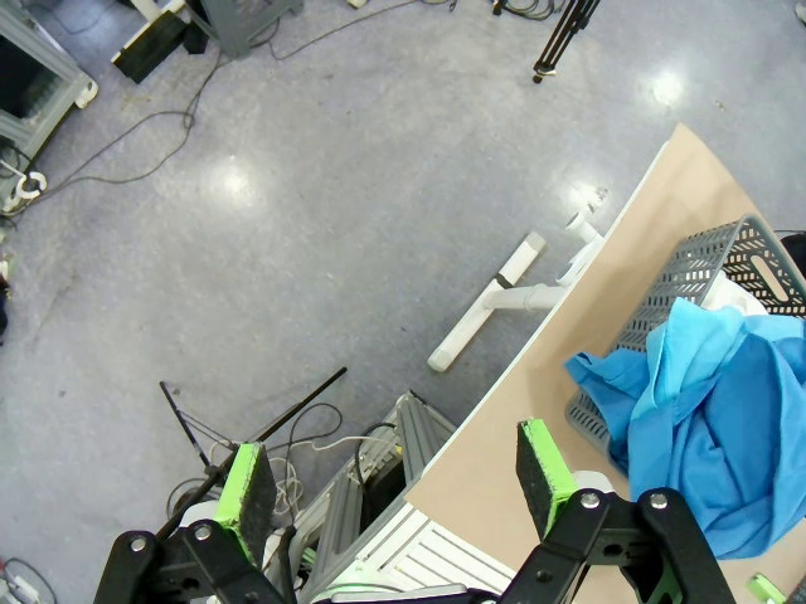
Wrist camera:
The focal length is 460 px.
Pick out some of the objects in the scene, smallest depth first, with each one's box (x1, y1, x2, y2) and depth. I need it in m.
1. gray plastic basket: [565, 214, 806, 456]; 0.420 m
2. white cloth: [700, 271, 767, 316]; 0.424 m
3. black tripod: [533, 0, 599, 83]; 0.991 m

